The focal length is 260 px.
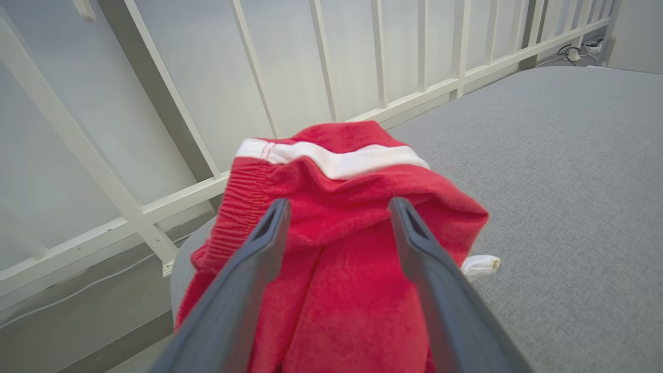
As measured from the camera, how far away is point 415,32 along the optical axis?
881mm

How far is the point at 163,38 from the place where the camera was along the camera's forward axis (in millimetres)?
630

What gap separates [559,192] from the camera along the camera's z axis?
0.815 ft

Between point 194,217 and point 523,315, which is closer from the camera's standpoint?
point 523,315

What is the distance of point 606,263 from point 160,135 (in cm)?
93.2

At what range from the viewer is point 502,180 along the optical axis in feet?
0.89

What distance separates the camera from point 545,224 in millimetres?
223

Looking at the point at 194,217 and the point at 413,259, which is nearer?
the point at 413,259

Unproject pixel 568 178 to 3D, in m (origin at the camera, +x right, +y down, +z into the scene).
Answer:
(0.253, -0.009, 0.262)

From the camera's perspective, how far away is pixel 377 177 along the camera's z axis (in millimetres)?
136

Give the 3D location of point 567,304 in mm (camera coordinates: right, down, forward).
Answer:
(167, 83, 171)

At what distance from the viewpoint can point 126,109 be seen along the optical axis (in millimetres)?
685

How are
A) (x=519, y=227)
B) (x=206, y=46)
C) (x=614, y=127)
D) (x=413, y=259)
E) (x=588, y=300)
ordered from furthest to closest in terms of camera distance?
(x=206, y=46) > (x=614, y=127) > (x=519, y=227) > (x=588, y=300) > (x=413, y=259)

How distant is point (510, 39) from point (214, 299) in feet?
5.35

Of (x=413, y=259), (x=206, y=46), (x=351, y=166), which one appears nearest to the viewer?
(x=413, y=259)

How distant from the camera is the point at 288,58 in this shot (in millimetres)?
680

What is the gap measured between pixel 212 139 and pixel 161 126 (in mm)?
148

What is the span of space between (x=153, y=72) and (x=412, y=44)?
812 millimetres

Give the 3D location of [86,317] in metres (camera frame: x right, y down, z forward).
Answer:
(-0.533, 0.286, 0.523)

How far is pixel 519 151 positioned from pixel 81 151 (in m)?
0.75

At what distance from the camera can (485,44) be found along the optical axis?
106.1 cm

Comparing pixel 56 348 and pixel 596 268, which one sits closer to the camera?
pixel 596 268

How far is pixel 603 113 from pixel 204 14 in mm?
868
